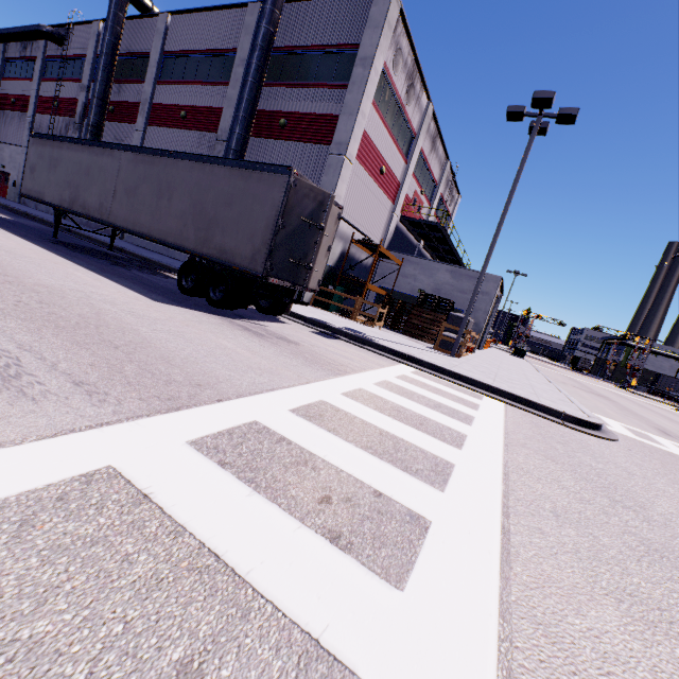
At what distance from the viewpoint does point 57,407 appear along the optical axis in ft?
8.63

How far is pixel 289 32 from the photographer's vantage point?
712 inches

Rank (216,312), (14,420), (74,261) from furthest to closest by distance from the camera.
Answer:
(74,261)
(216,312)
(14,420)

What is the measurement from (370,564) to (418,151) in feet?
86.7

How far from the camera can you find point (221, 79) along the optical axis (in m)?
20.4

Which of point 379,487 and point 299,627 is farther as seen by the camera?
point 379,487

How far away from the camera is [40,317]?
4.45 meters

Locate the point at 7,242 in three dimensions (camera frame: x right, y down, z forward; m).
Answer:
(-9.27, -2.71, 9.49)

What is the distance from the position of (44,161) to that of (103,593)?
19490mm

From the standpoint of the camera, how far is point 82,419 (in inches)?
102

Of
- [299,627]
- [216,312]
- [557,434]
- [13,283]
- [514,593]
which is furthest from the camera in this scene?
[216,312]

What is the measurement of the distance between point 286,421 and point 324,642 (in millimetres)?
2250

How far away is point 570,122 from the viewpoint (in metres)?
12.6

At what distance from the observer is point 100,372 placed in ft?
11.3

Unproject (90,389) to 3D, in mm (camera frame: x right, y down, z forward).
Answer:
(-2233, 452, 3047)

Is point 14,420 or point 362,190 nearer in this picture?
point 14,420

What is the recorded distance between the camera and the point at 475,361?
15.8 meters

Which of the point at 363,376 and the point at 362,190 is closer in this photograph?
the point at 363,376

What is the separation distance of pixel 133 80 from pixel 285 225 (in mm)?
25282

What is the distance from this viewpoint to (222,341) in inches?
243

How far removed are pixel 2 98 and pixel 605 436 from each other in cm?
5249

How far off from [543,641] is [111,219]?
14853 millimetres

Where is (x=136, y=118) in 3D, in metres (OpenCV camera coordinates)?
(-14.17, -15.42, 23.67)
